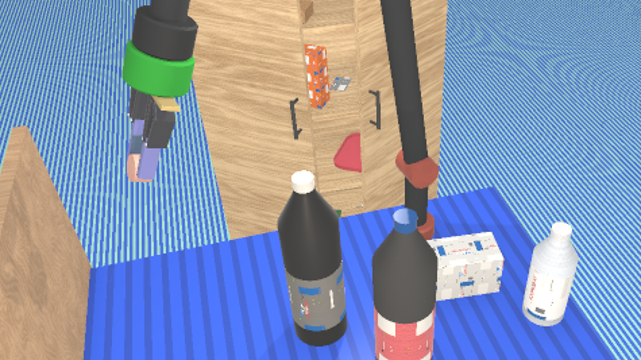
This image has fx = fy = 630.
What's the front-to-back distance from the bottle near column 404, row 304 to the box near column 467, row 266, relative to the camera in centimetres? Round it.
21
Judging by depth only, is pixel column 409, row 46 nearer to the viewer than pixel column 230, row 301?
yes
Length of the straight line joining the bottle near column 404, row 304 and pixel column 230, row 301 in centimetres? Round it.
40
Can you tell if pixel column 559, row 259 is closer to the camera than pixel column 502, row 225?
yes
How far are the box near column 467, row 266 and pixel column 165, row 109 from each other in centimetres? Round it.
53
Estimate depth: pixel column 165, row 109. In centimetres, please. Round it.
80
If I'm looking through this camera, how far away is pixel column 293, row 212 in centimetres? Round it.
87
